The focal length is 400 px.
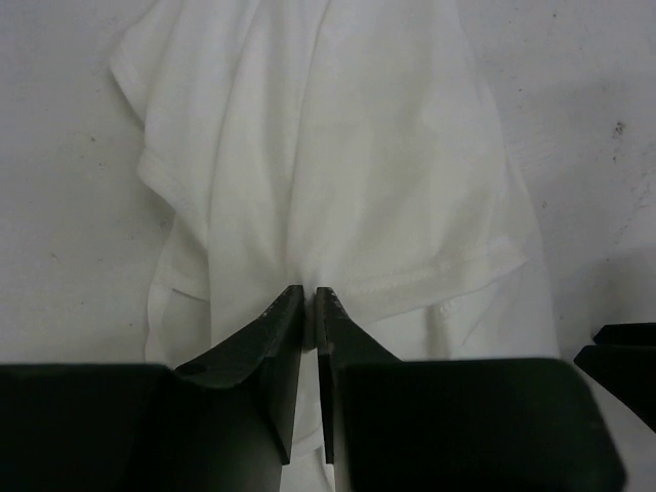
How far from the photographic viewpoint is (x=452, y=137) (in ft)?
0.578

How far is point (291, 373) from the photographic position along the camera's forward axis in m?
0.128

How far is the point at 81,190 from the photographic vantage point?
16.3cm

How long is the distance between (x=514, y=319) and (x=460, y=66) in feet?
0.429

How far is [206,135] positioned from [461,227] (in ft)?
0.370

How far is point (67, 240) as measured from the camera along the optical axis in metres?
0.162

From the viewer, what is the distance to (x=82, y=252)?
0.164m

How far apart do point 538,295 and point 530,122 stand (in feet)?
0.314

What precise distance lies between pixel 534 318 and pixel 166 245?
194 millimetres

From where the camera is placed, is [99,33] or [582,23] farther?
[582,23]

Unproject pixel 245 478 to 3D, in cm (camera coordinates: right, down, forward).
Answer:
(-1.3, 4.0, 7.0)

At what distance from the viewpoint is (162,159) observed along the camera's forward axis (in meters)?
0.151

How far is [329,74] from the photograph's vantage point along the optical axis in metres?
0.170

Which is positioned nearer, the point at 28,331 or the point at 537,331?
the point at 28,331

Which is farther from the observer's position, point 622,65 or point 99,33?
point 622,65

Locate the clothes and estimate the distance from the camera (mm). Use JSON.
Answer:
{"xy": [338, 155], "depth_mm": 165}

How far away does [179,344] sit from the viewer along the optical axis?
173 millimetres

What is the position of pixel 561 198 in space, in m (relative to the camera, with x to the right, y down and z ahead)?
(0.136, -0.030, 0.223)
